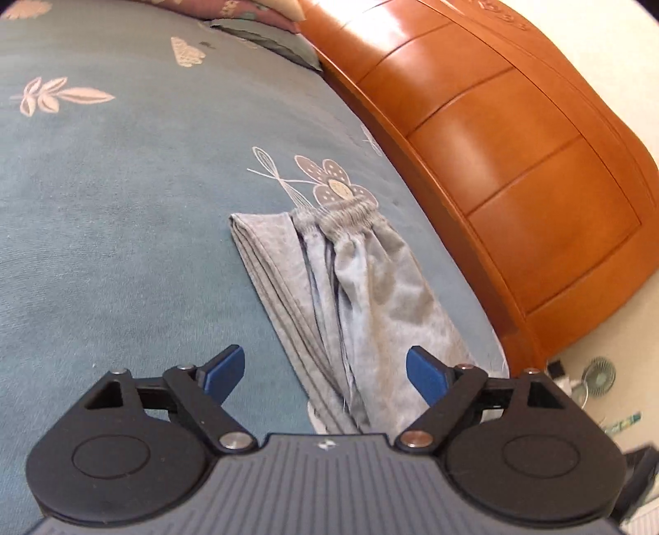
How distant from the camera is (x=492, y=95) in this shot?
1.856ft

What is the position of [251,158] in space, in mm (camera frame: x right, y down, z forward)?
(-80, -127, 303)

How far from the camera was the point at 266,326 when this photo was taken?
8.15 inches

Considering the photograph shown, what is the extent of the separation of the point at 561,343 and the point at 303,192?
1.929ft

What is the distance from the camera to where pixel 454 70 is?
0.609 metres

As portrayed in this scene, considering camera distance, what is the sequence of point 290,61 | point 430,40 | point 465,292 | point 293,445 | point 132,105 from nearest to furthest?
1. point 293,445
2. point 132,105
3. point 465,292
4. point 430,40
5. point 290,61

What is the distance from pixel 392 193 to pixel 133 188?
433 millimetres

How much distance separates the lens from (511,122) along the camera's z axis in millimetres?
546

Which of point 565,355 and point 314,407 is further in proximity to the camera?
point 565,355

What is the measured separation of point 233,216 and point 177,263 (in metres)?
0.067

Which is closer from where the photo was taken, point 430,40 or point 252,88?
point 252,88

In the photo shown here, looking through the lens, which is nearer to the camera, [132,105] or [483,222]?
[132,105]

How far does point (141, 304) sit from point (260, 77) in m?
0.483

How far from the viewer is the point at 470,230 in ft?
1.976

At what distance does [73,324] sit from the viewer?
11.9 cm

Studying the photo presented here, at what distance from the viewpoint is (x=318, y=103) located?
0.567m

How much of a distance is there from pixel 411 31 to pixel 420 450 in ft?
3.302

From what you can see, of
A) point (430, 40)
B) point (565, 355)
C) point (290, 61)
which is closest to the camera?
point (565, 355)

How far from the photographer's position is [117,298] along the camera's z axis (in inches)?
5.67

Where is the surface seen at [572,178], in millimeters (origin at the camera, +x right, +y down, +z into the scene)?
(530, -214, 474)

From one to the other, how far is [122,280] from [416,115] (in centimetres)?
75.4

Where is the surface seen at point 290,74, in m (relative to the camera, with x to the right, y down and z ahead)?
(-0.081, -0.466, 0.586)

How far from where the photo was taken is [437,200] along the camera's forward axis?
0.646m
